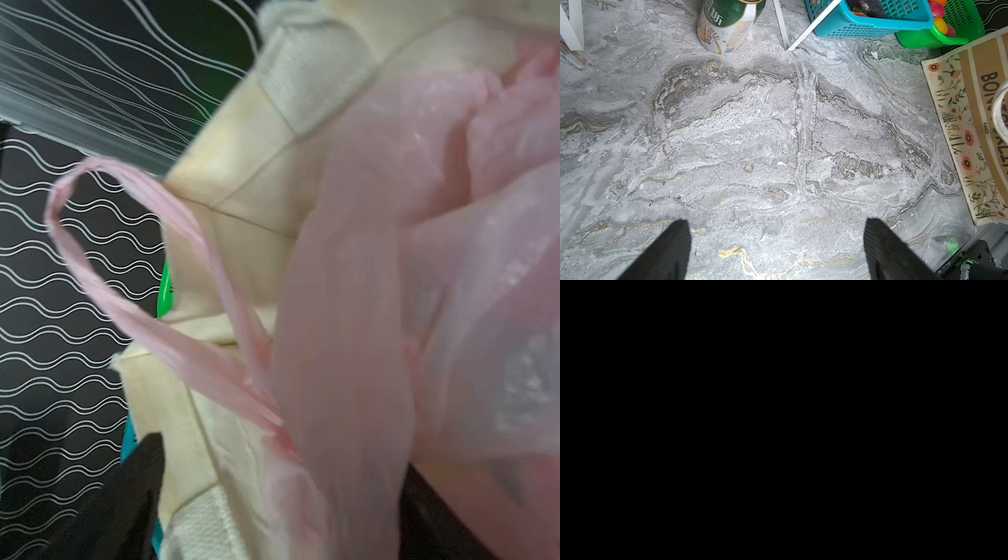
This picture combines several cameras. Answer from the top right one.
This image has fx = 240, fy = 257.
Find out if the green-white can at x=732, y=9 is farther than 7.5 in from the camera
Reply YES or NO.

YES

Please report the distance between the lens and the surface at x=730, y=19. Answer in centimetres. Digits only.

25.0

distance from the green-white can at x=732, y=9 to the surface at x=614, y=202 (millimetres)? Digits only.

225

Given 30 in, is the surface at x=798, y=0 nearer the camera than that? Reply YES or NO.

YES

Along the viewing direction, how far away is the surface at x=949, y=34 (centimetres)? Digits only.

58.6

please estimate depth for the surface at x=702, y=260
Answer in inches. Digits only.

11.3

